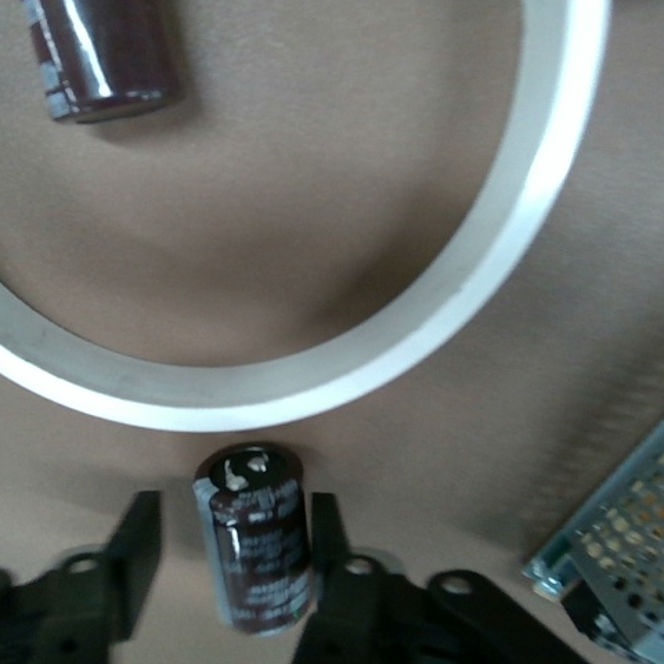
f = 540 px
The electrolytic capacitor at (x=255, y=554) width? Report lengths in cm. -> I'd put it at 2.7 cm.
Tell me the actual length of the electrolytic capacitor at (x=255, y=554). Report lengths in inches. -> close to 2.1 in
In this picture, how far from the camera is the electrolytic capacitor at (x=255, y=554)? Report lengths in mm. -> 140 mm or so.
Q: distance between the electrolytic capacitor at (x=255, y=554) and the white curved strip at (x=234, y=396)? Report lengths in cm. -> That's roughly 4.2 cm.
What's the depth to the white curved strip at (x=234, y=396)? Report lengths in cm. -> I'd say 13.6 cm.
